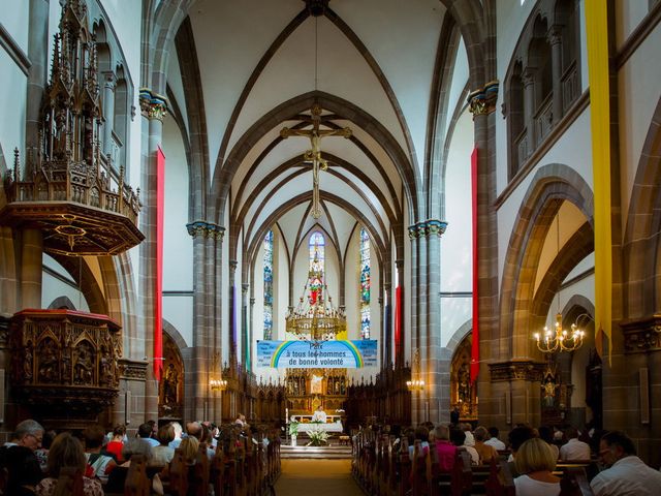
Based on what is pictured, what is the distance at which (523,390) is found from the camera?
576 inches

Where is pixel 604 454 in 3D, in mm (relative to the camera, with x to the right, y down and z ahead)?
(2143, 1610, 6508)

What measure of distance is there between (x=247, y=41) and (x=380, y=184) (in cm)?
967

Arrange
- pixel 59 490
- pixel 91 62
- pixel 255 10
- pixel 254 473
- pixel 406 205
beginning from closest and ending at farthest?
pixel 59 490 < pixel 91 62 < pixel 254 473 < pixel 255 10 < pixel 406 205

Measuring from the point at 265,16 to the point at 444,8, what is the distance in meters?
4.81

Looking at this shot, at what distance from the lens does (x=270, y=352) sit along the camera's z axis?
32.2m

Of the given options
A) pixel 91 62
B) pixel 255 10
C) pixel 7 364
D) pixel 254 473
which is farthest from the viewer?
pixel 255 10

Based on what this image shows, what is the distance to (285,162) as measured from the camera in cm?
3200

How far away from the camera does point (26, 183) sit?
9.59 meters

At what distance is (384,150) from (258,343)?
9702 millimetres

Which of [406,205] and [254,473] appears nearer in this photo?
[254,473]

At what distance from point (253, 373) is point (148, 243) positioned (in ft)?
73.6

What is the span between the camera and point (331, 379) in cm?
3972

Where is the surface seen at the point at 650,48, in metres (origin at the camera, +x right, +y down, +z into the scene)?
(3.55, -2.22, 9.26)

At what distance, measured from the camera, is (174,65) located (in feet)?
74.7

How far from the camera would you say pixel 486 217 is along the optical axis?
53.5 feet

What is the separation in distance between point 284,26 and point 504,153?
977 centimetres

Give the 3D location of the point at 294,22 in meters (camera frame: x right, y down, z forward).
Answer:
(-0.98, -6.18, 22.81)

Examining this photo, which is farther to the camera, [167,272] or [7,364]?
[167,272]

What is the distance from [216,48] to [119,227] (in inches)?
514

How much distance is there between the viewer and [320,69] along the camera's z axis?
25.2 m

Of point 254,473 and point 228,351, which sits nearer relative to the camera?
point 254,473

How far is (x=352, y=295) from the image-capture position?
139ft
